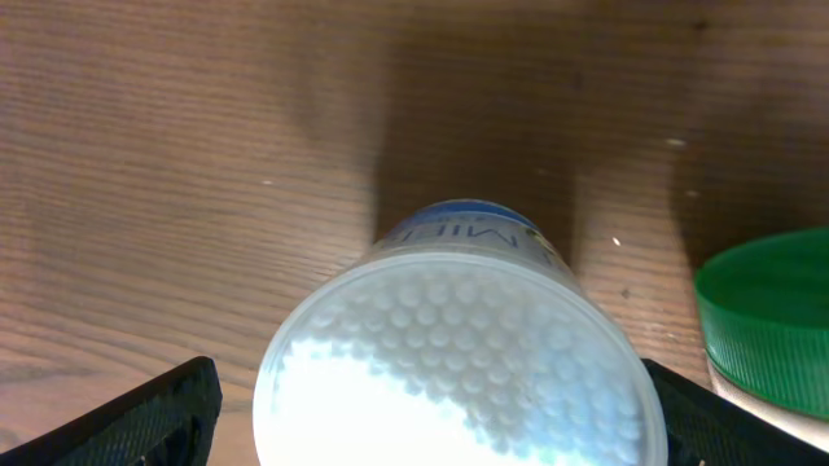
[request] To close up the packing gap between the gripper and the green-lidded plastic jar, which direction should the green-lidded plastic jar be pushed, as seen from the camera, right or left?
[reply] left
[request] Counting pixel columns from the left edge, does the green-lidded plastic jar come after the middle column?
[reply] yes
